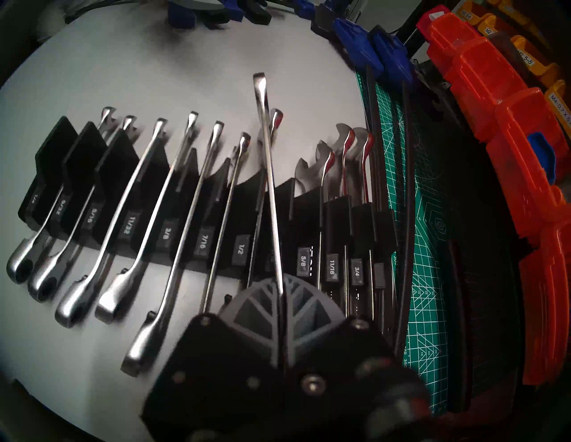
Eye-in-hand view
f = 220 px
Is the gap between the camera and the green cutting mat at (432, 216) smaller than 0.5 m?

Yes.

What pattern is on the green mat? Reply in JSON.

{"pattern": "grid lines"}

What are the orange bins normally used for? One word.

Storage

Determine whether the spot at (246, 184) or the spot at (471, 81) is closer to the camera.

spot at (246, 184)

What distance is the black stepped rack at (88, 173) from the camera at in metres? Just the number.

0.104

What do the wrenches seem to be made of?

They seem to be made of shiny metal.

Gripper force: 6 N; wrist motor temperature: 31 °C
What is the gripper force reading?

6 N

